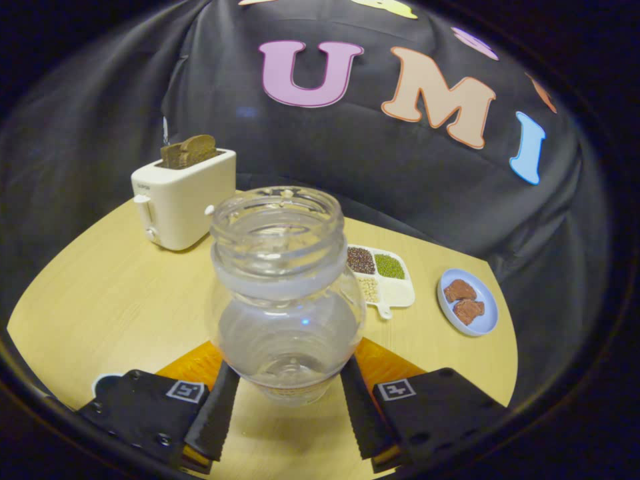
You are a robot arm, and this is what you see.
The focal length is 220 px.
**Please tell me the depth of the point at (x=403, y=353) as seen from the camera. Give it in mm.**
The point at (x=403, y=353) sits about 284 mm away.

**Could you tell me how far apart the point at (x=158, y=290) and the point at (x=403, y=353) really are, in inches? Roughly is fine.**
Looks like 16 in.

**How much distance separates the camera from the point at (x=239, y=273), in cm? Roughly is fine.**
About 6 cm from the camera.

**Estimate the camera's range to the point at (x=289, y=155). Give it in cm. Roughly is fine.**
The depth is 68 cm.

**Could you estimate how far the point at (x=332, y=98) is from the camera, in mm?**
515 mm or so.

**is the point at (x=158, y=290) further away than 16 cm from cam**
Yes.

